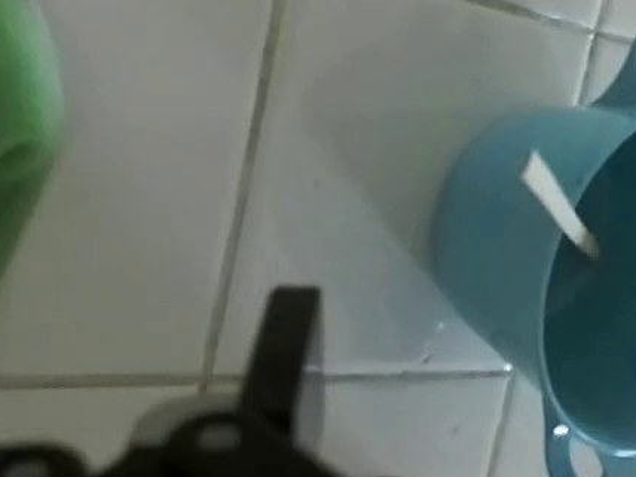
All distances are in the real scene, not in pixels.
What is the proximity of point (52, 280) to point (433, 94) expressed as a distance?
0.373 ft

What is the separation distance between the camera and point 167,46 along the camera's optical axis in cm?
25.7

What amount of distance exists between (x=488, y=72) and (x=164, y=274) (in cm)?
11.0

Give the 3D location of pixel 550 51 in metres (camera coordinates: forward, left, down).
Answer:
(0.320, -0.070, -0.056)

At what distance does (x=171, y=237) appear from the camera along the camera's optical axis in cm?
27.2

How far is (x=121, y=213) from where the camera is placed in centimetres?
26.3

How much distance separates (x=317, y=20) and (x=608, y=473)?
141 millimetres

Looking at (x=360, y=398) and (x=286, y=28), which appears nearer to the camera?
(x=286, y=28)

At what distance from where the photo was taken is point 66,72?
9.74 inches

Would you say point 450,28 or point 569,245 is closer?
point 450,28

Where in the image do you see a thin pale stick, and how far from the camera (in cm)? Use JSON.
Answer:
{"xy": [562, 205], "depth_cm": 25.9}

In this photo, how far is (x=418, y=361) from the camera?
32.5cm

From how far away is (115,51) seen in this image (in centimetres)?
25.1

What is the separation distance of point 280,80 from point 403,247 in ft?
0.212

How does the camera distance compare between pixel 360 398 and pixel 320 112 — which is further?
pixel 360 398

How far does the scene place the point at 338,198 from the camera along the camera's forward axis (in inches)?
11.59

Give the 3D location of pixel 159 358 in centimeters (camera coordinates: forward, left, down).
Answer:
(27.9, 3.9, 3.0)

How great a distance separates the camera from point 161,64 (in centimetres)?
25.8
